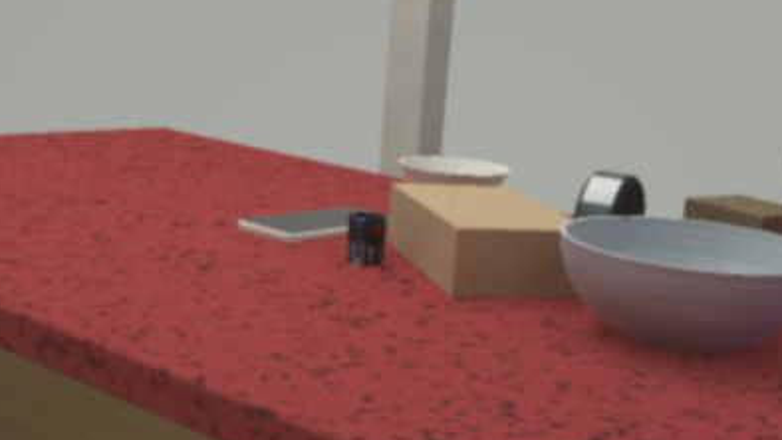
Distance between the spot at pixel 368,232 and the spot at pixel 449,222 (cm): 8.9
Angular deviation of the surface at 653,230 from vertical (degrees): 11
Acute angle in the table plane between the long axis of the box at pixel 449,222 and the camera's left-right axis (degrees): 75
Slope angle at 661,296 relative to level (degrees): 70
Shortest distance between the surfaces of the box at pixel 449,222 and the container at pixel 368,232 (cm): 2.3
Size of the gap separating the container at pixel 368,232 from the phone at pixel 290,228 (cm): 6.3
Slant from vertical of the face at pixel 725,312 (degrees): 26
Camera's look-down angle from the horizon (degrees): 11
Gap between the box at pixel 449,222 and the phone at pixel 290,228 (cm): 3.4
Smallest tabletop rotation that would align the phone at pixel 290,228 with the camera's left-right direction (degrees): 47
